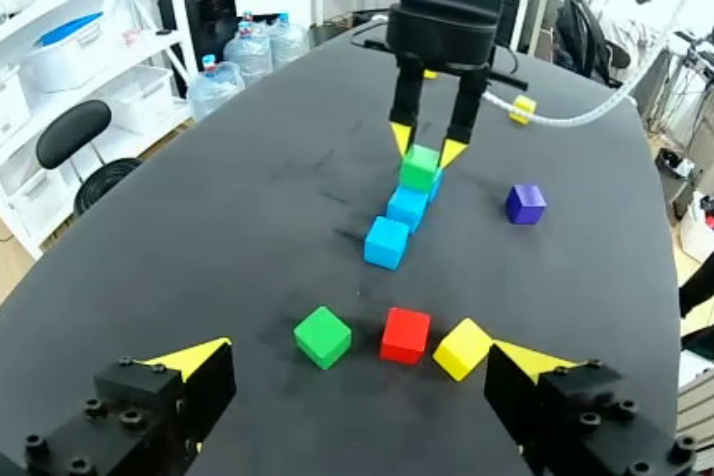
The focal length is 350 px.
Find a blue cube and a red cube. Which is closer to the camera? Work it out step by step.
Blue cube: pixel (385, 242), depth: about 29.0 cm
Red cube: pixel (406, 327), depth: about 23.9 cm
Depths: 23.9 < 29.0
Closer to the camera: red cube
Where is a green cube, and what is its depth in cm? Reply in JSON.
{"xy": [322, 335], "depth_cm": 23.3}
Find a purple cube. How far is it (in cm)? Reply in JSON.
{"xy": [526, 202], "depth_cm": 32.6}
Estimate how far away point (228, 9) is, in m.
1.575
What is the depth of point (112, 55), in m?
1.098
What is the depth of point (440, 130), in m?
0.456
